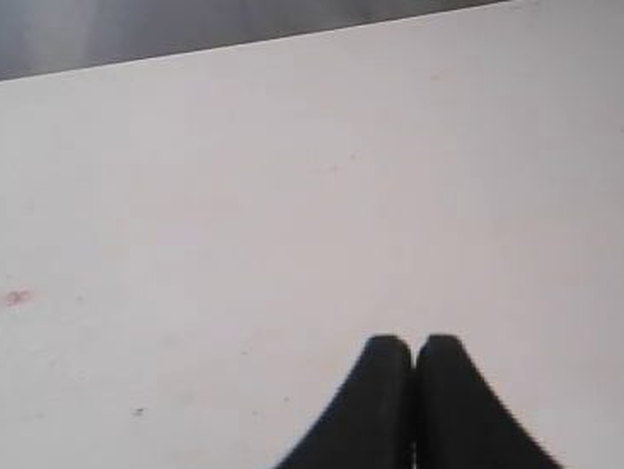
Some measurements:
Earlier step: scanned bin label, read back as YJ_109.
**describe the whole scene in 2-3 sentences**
The view is mostly a pale, off-white surface with scattered small specks and a reddish smudge at the left. A dark gripper with its two fingers close together comes in from the bottom, right of center. Past the surface's slanted far edge there's a blurry grey area.

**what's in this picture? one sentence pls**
A dark two-fingered gripper points at a pale, slightly stained flat surface with nothing sitting on it.

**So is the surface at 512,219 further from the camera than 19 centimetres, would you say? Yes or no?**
yes

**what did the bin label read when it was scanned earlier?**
YJ_109

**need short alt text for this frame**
Dark gripper over a bare, speckled pale surface.

